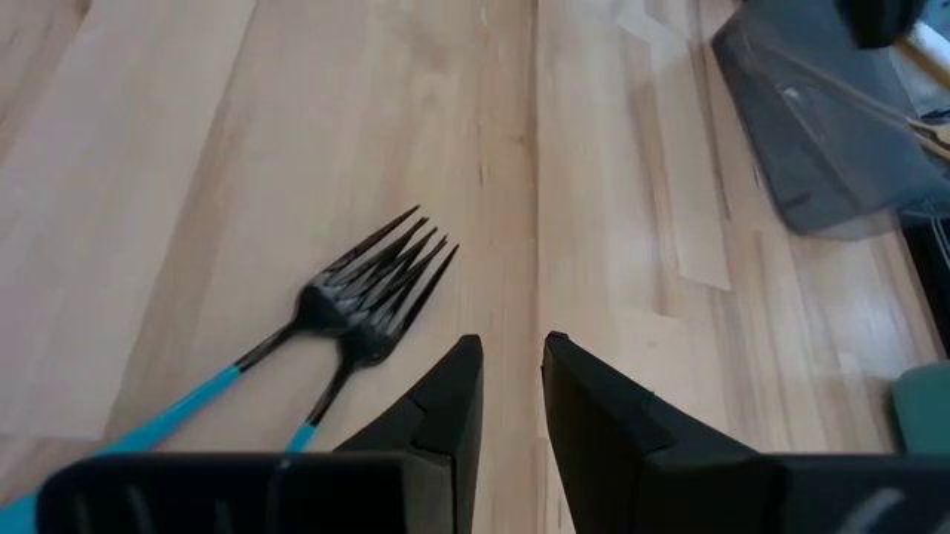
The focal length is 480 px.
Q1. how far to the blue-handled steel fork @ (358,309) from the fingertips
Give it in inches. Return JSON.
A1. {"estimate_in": 3.1}

